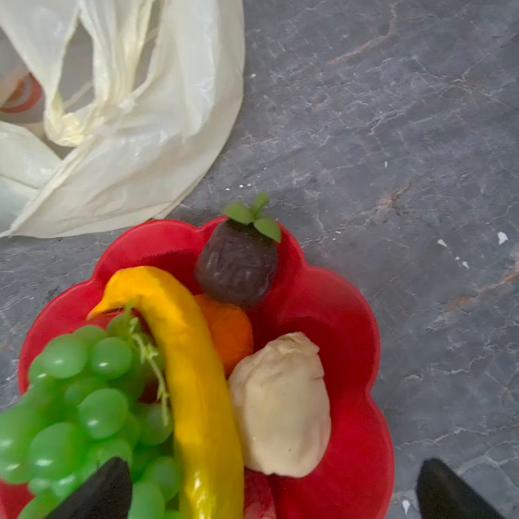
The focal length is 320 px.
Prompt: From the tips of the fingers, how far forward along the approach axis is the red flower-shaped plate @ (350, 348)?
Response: I'd say 4.5 inches.

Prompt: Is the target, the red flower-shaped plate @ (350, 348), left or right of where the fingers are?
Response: Right, no doubt.

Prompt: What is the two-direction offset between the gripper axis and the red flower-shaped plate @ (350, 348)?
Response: The gripper should go 2.0 inches to the right and 1.8 inches down.

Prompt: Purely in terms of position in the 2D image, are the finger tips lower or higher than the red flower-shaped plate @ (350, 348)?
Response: The finger tips are lower in the 2D image.

